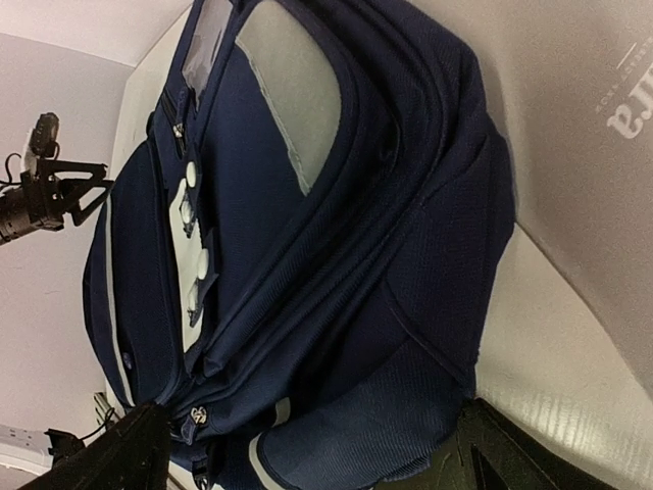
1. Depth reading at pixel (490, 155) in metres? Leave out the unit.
0.132
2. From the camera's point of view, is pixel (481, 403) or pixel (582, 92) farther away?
pixel (582, 92)
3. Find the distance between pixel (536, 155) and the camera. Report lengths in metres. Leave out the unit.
0.139
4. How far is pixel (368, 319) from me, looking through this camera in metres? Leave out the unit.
0.142
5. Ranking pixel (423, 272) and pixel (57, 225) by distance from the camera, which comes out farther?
pixel (57, 225)
